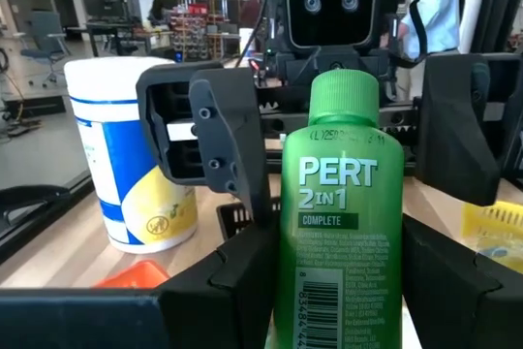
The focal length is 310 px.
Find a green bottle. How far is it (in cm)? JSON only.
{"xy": [337, 310], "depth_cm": 8.2}
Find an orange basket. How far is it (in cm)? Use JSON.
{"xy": [145, 274], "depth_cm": 27.2}
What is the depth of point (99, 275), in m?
0.33
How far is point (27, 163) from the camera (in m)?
2.55
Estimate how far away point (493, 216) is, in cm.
40.1
